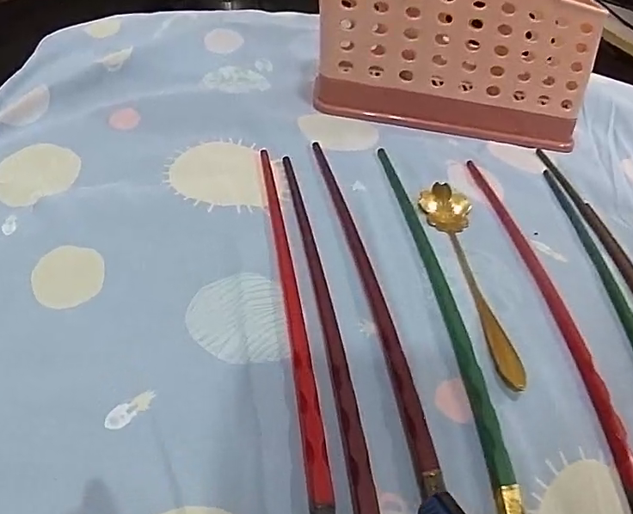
**Question:** How much farther than the spot at column 197, row 300 is the spot at column 434, row 57 from the camera? Reply in plain English.
**Answer:** The spot at column 434, row 57 is 10.0 cm farther back.

**Question:** How much farther than the spot at column 402, row 495 is the spot at column 437, row 312 from the camera? Reply in plain English.
**Answer:** The spot at column 437, row 312 is 6.0 cm farther back.

**Question:** How much farther than the spot at column 39, row 433 is the spot at column 260, row 180 from the camera? Reply in plain English.
**Answer:** The spot at column 260, row 180 is 11.8 cm farther back.

**Question:** Distance of the spot at column 312, row 332 from camera < 10 cm? Answer yes or no.
**Answer:** no

**Question:** What's the straight distance from the spot at column 312, row 332 over to the spot at column 402, row 495? Reply in plain English.
**Answer:** 7.3 cm or so.

